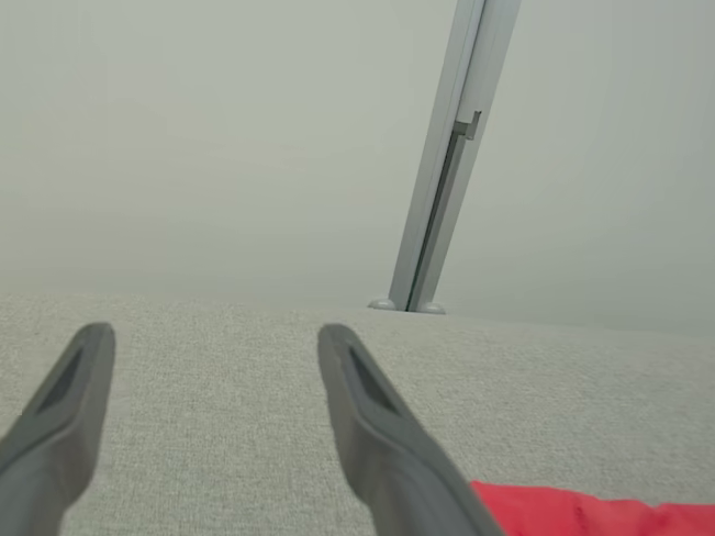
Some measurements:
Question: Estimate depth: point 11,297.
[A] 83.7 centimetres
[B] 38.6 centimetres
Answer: B

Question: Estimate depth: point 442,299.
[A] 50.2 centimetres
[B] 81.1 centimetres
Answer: B

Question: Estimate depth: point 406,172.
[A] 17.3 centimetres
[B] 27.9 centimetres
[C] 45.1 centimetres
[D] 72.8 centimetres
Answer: D

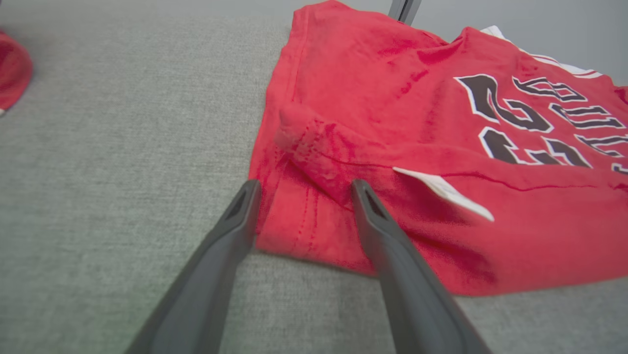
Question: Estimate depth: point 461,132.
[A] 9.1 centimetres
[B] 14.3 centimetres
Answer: B

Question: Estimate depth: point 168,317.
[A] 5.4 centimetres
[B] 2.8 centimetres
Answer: A

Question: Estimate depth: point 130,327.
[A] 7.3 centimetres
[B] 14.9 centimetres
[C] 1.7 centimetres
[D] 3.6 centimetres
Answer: A

